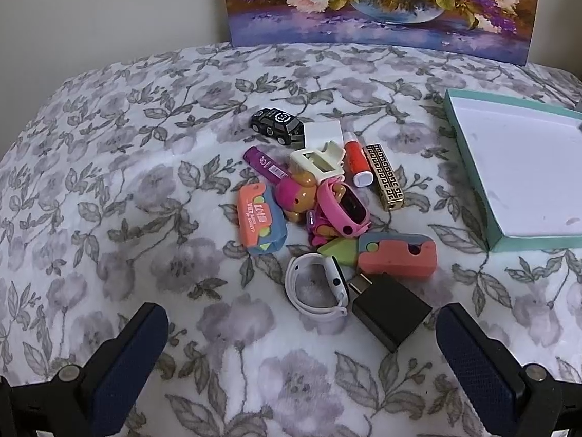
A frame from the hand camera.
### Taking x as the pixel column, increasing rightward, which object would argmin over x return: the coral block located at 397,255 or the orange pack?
the orange pack

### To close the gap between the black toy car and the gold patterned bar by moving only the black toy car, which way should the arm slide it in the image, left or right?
right

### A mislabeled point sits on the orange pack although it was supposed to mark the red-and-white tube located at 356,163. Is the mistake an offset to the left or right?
left

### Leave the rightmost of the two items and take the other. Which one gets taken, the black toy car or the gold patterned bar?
the black toy car

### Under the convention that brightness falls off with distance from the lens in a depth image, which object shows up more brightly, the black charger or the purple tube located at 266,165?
the black charger

